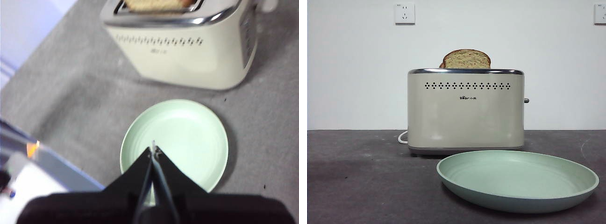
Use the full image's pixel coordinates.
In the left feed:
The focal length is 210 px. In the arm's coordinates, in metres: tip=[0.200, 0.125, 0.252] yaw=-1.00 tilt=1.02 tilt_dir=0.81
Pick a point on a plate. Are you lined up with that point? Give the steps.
Plate: at (187, 135)
Where the gripper would land if it went straight down: (208, 214)
Error right in the image ≈ -0.019 m
Error up in the image ≈ 0.135 m
Image right, in the arm's axes = (cos(yaw), sin(yaw)) = (cos(-1.00), sin(-1.00)) = (0.540, -0.841)
Image up, in the arm's axes = (-sin(yaw), cos(yaw)) = (0.841, 0.540)
Move = error right × image right + error up × image up = -0.019 × (0.540, -0.841) + 0.135 × (0.841, 0.540) = (0.103, 0.089) m
Goal = tip + move = (0.200, 0.125) + (0.103, 0.089) = (0.303, 0.214) m
Distance to move = √(0.103² + 0.089²) = 0.136 m
Lined up (within 0.02 m)? 0.136 ≥ 0.02, so no
